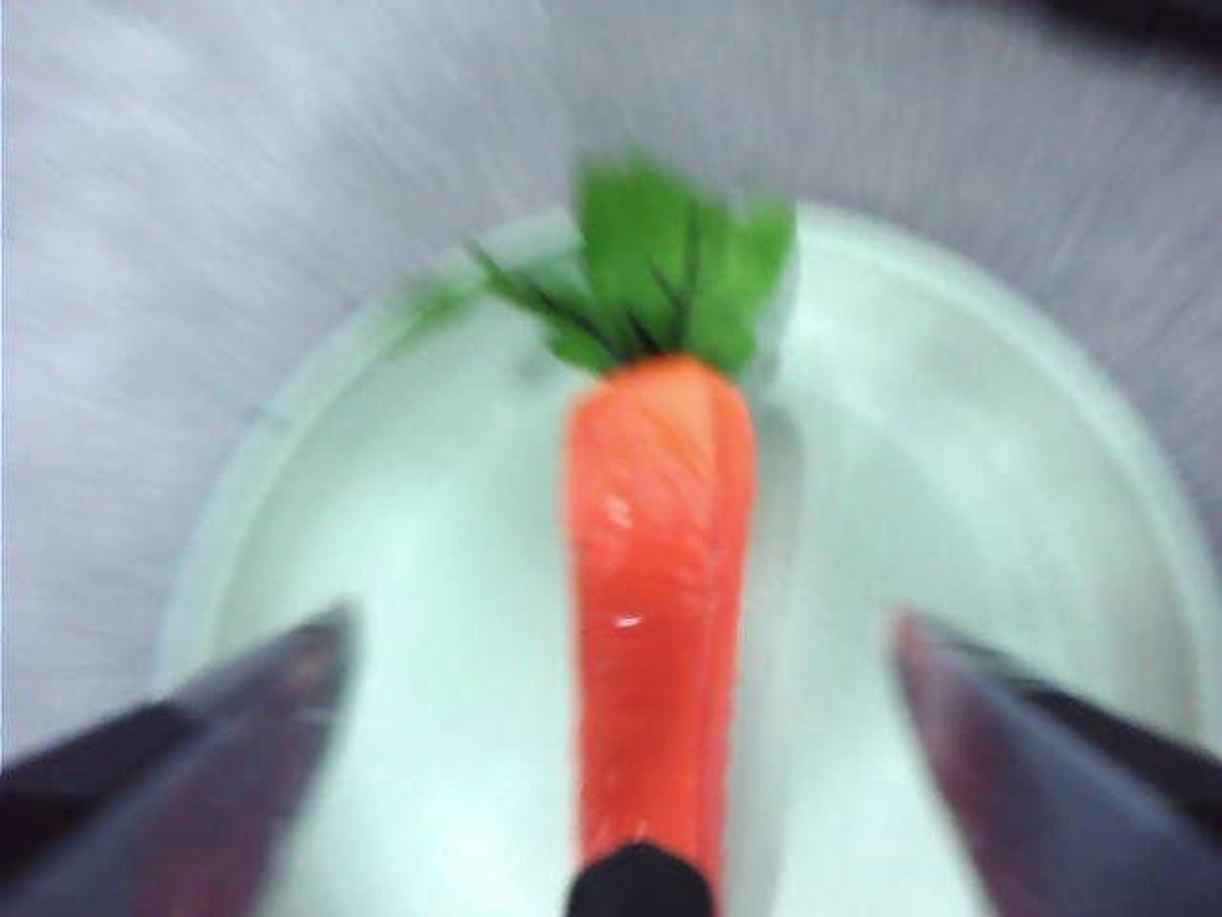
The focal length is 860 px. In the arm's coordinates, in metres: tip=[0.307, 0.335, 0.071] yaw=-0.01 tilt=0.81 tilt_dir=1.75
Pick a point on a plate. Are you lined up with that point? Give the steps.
Plate: at (957, 469)
Going straight down, the gripper lands at: (644, 646)
Error right in the image ≈ 0.061 m
Error up in the image ≈ 0.040 m
Image right, in the arm's axes = (cos(yaw), sin(yaw)) = (cos(-0.01), sin(-0.01)) = (1.000, -0.010)
Image up, in the arm's axes = (-sin(yaw), cos(yaw)) = (0.010, 1.000)
Move = error right × image right + error up × image up = 0.061 × (1.000, -0.010) + 0.040 × (0.010, 1.000) = (0.061, 0.039) m
New position = tip + move = (0.307, 0.335) + (0.061, 0.039) = (0.368, 0.374) m
Distance to move = √(0.061² + 0.039²) = 0.072 m
Lined up (within 0.02 m)? 0.072 ≥ 0.02, so no
